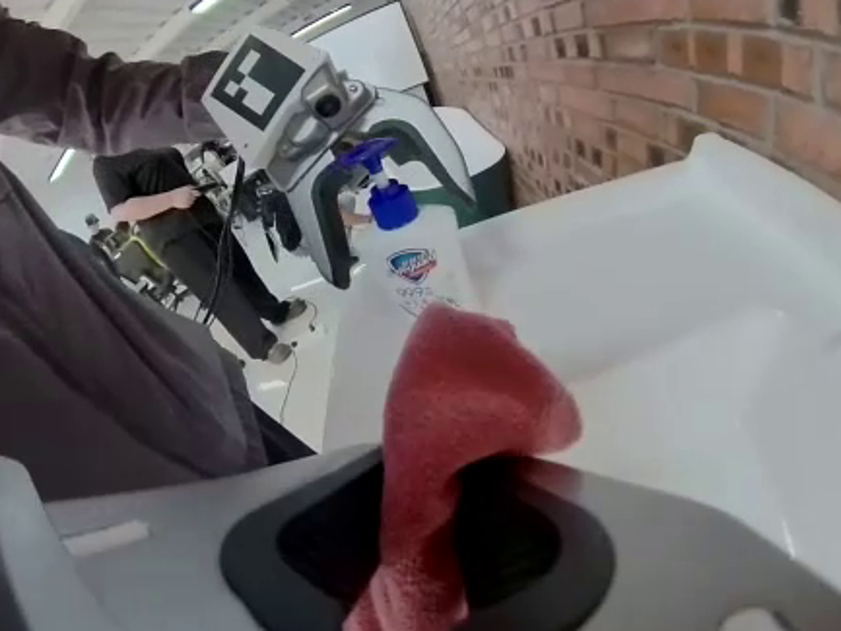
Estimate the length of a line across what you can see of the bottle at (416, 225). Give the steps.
Physical size ≈ 6.8 cm
Opposite edges: (358, 240), (454, 216)
Apparent size = √((454 - 358)² + (240 - 216)²) = 99 px
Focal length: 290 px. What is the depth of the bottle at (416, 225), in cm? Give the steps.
Depth = focal length × physical size / apparent size = 290 × 6.8 / 99 = 19.9 cm
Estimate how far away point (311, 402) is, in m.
1.417
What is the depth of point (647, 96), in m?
0.342
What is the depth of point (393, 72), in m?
2.668
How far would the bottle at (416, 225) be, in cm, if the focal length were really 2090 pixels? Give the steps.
Depth = focal length × physical size / apparent size = 2090 × 6.8 / 99 = 143.6 cm
